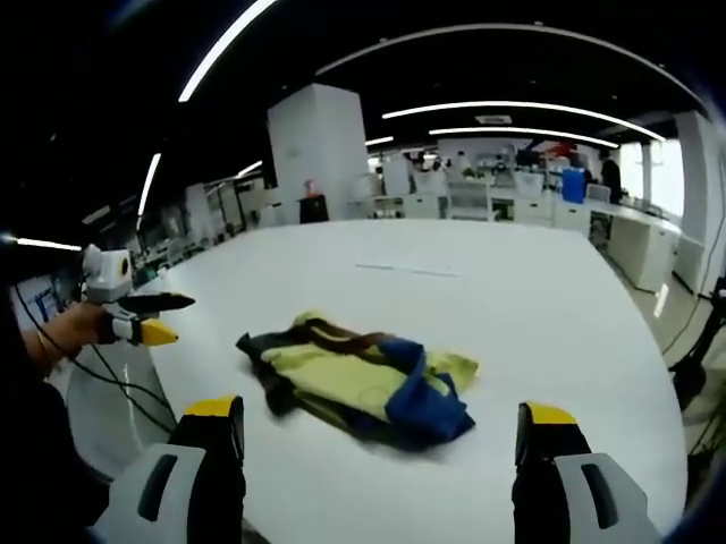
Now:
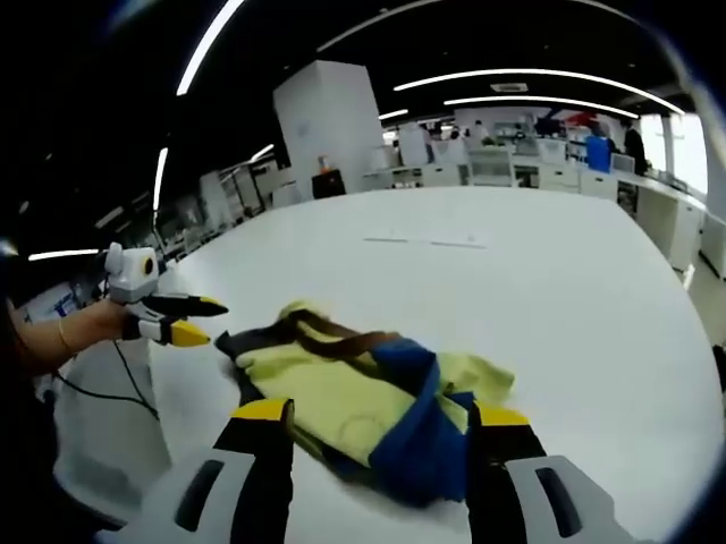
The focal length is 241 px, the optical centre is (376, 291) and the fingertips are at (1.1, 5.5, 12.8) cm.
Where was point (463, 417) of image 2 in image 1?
[443, 389]
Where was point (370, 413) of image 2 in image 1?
[379, 385]
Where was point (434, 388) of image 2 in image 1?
[422, 370]
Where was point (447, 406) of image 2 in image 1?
[432, 381]
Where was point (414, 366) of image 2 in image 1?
[408, 355]
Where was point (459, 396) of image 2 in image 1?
[440, 375]
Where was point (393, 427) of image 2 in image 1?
[394, 394]
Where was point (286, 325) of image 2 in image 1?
[301, 330]
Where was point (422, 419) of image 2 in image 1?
[414, 389]
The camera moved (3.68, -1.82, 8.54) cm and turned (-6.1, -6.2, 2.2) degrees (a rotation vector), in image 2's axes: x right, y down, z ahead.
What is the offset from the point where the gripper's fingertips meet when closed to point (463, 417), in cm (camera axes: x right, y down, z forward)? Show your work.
In image 1: (443, 389)
Lens distortion: too large to triangulate
Estimated depth ≈ 15.8 cm
Right of the camera ≈ 6.7 cm
Down from the camera ≈ 9.6 cm
Offset = (right, down, depth) − fingertips = (6.7, 9.6, 15.8) − (1.1, 5.5, 12.8) = (5.6, 4.1, 3.0) cm
Between the fingers? no
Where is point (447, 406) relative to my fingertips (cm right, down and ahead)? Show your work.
In image 1: (432, 381)
Lens distortion: too large to triangulate
Estimated depth ≈ 16.5 cm
Right of the camera ≈ 5.5 cm
Down from the camera ≈ 8.8 cm
Offset = (right, down, depth) − fingertips = (5.5, 8.8, 16.5) − (1.1, 5.5, 12.8) = (4.4, 3.3, 3.7) cm
Between the fingers? no
